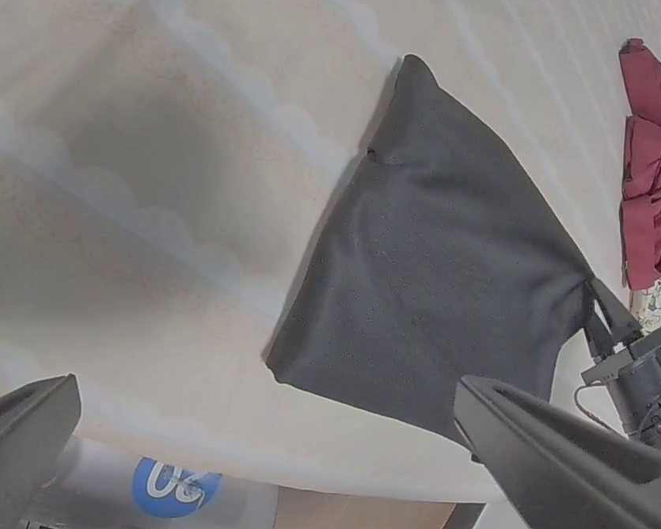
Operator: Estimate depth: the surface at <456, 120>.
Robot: About 22.1 centimetres.
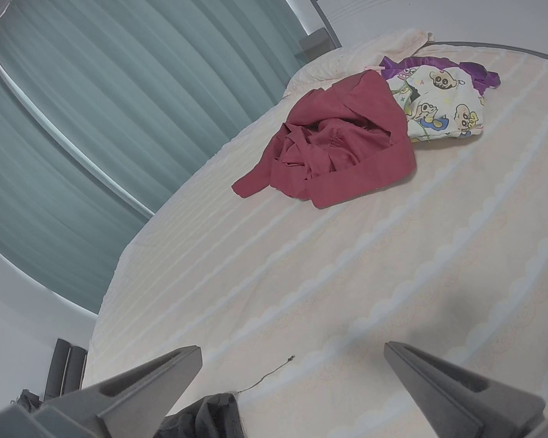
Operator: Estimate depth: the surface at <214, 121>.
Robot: About 136.0 centimetres.
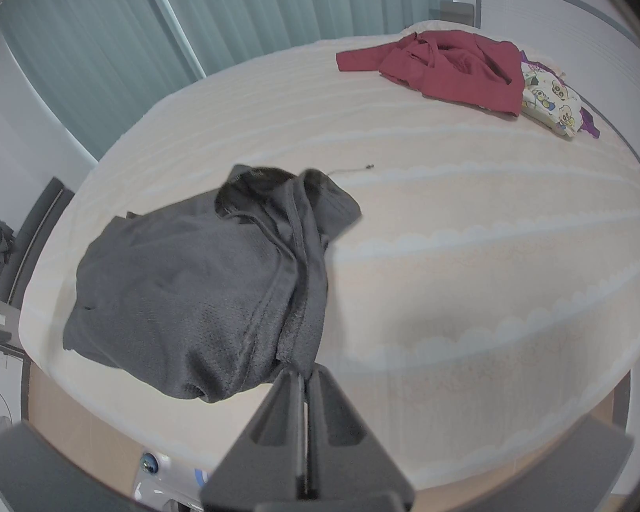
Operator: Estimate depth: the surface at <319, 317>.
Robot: About 10.8 centimetres.
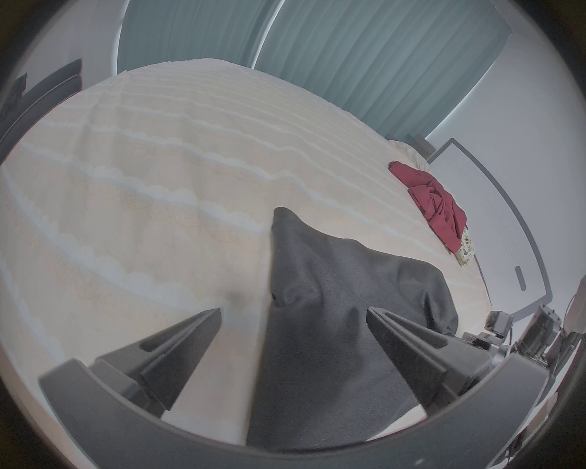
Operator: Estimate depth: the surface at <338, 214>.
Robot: About 20.0 centimetres.
